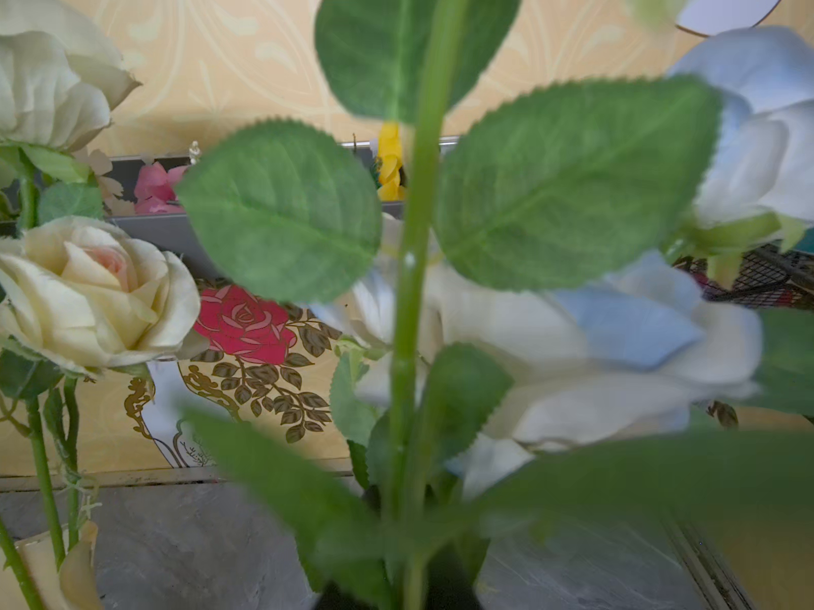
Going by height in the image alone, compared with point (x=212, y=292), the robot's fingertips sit lower.
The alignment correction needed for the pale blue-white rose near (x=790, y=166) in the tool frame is 115 mm right and 78 mm up.
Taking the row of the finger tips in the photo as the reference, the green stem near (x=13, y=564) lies below it.
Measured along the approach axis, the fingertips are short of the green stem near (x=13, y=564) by 59 mm.
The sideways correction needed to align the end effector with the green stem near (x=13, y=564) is 236 mm left.
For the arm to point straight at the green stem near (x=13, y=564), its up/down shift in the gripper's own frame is 140 mm down.
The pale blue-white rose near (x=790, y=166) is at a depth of 99 mm.
